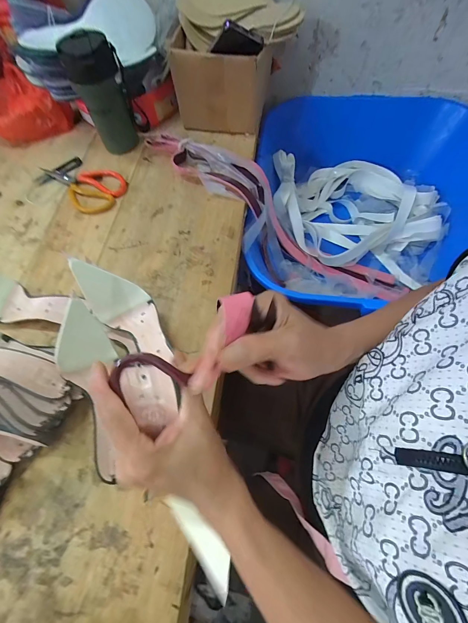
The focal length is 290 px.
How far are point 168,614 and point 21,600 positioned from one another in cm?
16.3

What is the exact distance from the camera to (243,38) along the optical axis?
1.625ft

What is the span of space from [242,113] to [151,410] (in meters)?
0.605

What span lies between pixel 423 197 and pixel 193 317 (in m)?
0.632

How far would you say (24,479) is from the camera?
369 millimetres

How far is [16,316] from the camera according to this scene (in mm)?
458

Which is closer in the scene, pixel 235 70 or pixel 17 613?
pixel 17 613

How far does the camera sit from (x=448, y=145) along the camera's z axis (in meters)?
0.755

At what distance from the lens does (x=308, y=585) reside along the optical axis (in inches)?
8.84

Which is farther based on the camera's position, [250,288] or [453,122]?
[453,122]

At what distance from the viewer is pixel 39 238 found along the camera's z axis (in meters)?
0.533

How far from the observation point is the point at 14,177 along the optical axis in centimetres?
60.2

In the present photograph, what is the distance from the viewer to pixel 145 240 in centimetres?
52.1

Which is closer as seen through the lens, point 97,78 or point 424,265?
point 97,78

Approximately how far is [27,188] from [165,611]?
717 mm

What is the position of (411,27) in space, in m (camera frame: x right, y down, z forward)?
(0.388, -0.623, 0.642)

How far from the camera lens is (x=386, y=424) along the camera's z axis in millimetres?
219

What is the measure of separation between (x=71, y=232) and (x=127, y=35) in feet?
1.311

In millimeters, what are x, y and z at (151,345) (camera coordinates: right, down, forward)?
(-114, 47, 403)

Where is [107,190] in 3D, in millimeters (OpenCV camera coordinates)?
(-246, -235, 570)

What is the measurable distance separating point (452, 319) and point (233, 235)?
0.381m

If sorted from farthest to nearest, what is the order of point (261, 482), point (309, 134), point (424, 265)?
point (309, 134)
point (424, 265)
point (261, 482)

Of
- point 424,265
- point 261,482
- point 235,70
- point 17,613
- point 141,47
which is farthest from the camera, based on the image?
point 424,265
